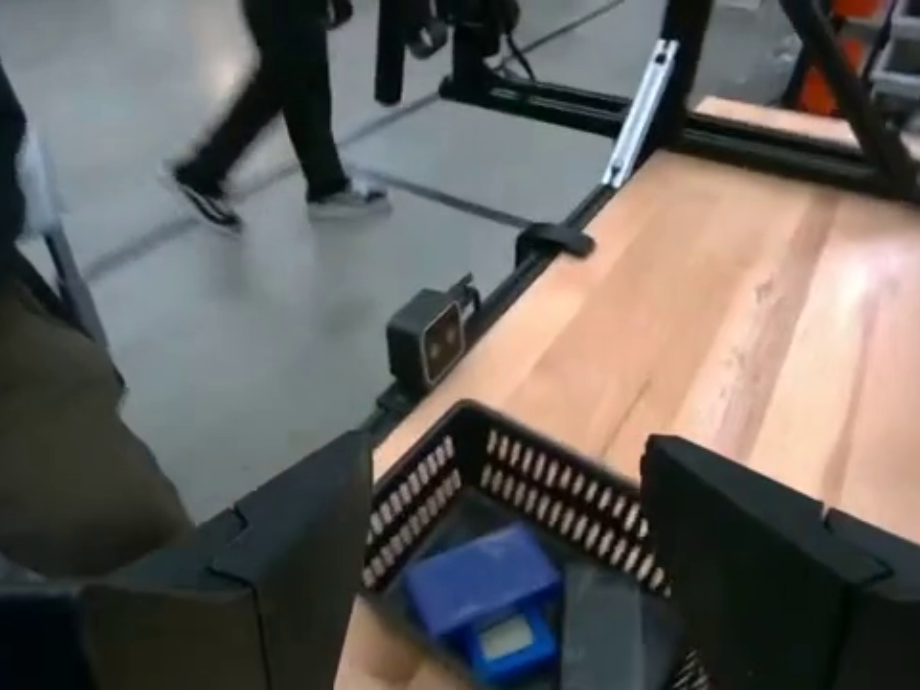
does the blue block @ column 493, row 575 fall within 10 in of gripper tips
yes
Check the distance from my fingertips to the tray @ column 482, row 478.
~9 in
